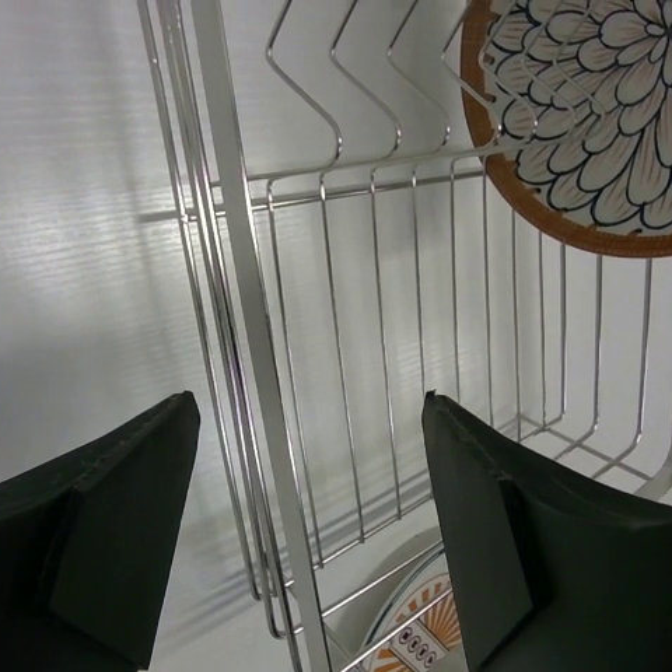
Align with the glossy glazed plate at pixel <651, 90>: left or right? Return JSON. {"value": "right"}
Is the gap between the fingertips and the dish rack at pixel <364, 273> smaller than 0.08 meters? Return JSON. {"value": false}
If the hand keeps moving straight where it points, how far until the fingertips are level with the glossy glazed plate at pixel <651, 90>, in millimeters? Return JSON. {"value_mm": 167}
